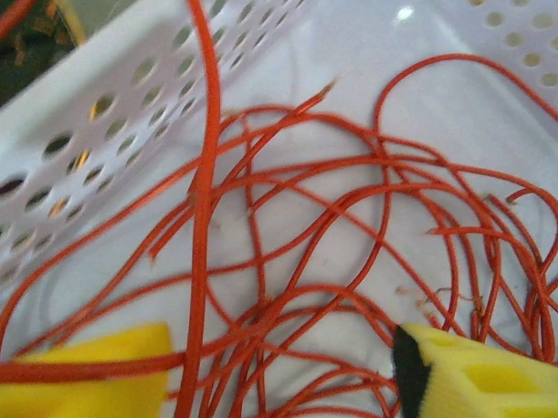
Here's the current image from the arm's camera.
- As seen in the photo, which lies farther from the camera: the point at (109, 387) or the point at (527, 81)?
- The point at (527, 81).
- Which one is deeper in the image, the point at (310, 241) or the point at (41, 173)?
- The point at (310, 241).
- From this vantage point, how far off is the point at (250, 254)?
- 160 millimeters.
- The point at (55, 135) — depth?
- 83 millimeters.
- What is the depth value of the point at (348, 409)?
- 159 millimeters.
